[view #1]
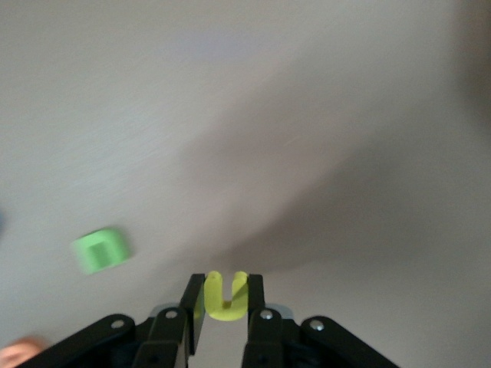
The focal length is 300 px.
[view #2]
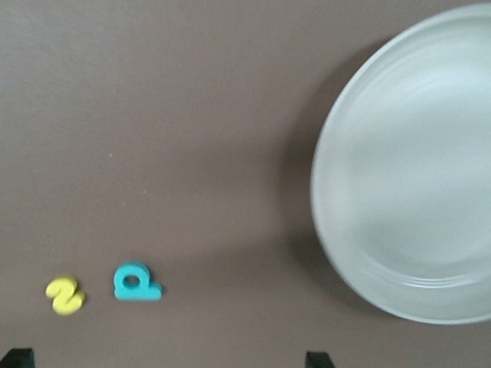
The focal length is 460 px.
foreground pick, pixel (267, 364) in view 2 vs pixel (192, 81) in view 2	pixel (192, 81) in view 2
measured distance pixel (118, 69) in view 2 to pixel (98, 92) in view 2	1.9 cm
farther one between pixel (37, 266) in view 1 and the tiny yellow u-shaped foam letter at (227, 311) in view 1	pixel (37, 266) in view 1
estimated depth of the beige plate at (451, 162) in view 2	31.5 cm
